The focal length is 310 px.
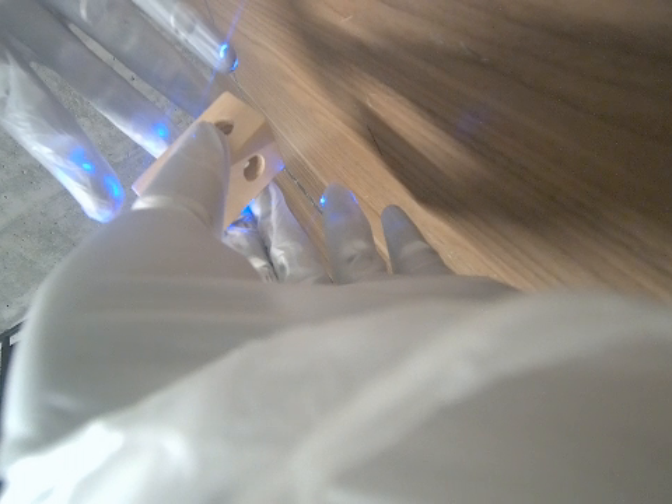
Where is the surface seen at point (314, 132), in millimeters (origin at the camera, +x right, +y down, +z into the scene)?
(-23, -108, 308)

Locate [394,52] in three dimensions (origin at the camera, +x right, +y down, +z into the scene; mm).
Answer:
(27, -89, 158)

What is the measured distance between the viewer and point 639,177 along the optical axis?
0.099 metres

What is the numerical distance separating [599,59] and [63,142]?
0.625ft

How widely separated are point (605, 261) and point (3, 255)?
1.027 m

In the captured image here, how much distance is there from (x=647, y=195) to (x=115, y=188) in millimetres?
196

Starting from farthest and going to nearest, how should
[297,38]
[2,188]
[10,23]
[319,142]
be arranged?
[2,188] > [319,142] > [297,38] > [10,23]

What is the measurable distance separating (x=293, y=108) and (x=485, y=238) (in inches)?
9.37

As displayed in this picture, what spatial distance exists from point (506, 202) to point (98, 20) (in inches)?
8.17

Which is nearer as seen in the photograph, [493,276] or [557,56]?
[557,56]

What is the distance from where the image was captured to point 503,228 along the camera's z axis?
0.155 meters

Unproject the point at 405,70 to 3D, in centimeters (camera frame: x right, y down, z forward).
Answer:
(3.3, -8.1, 15.7)

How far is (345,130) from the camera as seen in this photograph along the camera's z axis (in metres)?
0.249

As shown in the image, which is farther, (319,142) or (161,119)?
(319,142)

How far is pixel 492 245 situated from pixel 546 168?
5.2 cm

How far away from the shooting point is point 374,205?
10.56 inches

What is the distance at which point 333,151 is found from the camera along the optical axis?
28.8 cm

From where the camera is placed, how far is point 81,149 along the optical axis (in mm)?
128

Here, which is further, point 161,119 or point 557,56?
point 161,119

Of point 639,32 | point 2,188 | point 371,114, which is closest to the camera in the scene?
point 639,32

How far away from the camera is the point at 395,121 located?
0.608 ft

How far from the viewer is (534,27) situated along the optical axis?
0.333 ft

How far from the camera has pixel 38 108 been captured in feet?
0.399
